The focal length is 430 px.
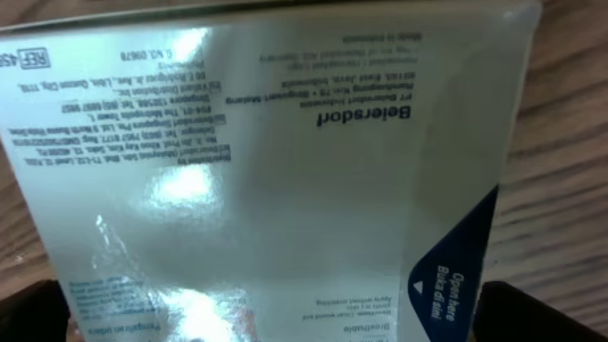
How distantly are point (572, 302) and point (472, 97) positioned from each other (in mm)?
99

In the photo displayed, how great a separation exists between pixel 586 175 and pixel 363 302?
0.066 metres

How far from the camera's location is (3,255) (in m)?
0.126

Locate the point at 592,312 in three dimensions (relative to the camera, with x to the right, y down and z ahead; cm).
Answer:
(8.2, 4.0, 13.3)

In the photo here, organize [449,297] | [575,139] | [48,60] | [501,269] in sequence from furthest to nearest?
[501,269] → [575,139] → [449,297] → [48,60]

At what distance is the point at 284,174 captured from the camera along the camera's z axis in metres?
0.068

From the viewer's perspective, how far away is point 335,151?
6.6cm

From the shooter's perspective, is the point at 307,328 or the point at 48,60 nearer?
the point at 48,60

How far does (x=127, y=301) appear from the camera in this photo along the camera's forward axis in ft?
0.268

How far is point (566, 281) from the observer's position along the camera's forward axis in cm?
12.7

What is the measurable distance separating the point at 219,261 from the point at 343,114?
3.6 centimetres

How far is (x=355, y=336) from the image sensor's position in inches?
3.57

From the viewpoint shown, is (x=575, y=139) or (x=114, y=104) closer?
(x=114, y=104)

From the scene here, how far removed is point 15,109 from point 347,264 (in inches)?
2.38

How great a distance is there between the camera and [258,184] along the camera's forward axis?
6.9 centimetres

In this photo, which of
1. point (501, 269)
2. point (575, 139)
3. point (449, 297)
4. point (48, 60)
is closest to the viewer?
point (48, 60)

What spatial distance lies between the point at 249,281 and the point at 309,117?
0.117 ft

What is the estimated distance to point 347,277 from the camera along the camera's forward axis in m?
0.082

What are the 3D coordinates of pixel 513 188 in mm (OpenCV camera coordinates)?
(51, 4, 111)

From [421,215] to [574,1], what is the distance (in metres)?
0.056

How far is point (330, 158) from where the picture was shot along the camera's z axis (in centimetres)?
6.6

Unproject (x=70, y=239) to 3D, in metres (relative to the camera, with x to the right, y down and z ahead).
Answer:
(-0.041, 0.012, 0.073)

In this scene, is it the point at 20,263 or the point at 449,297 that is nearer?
the point at 449,297
